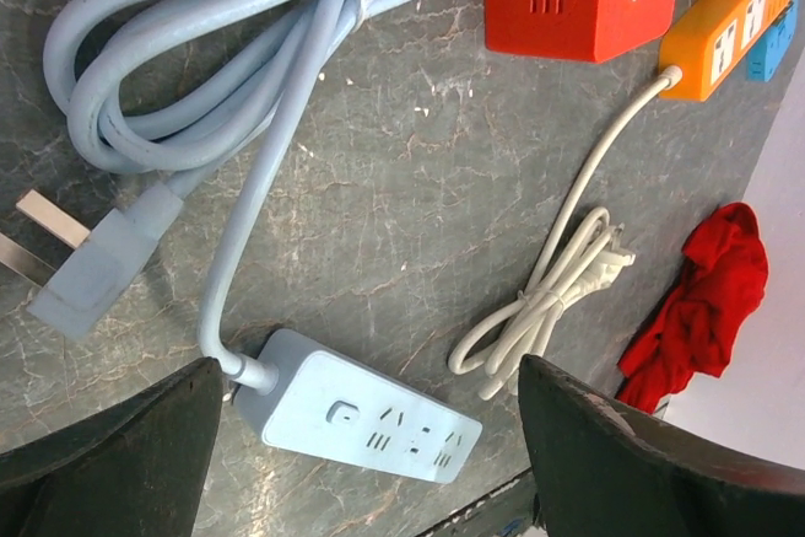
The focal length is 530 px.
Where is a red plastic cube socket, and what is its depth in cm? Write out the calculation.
Location: (566, 30)
Edges: (485, 31), (665, 31)
Size in the image = 665 - 485 = 180 px
True size ≈ 7.9 cm
Distance = focal length · true size / size in the image = 530 · 7.9 / 180 = 23.3 cm
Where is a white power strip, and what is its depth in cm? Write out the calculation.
Location: (338, 414)
Edges: (335, 460), (377, 373)
Size in the image = √((377 - 335)² + (460 - 373)²) = 97 px
True size ≈ 4.4 cm
Distance = focal length · true size / size in the image = 530 · 4.4 / 97 = 24.0 cm
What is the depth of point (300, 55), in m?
0.152
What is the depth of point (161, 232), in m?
0.152
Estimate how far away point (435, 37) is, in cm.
22.7
